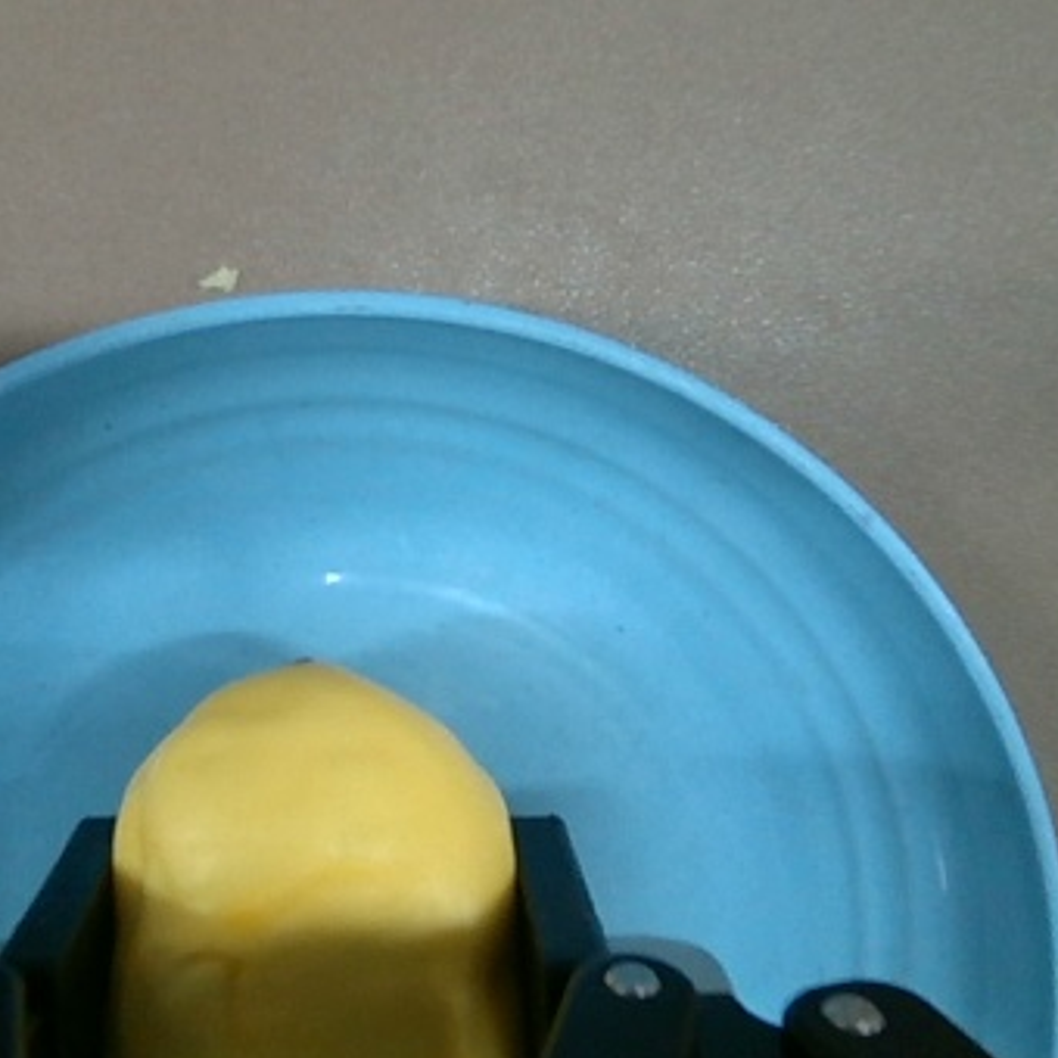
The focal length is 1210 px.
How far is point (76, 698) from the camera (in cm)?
16.7
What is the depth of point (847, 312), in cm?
17.8
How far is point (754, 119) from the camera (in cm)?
17.5
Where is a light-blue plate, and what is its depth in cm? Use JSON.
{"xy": [480, 505], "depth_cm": 16.7}
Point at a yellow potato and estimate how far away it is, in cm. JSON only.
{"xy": [315, 1003], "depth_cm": 12.4}
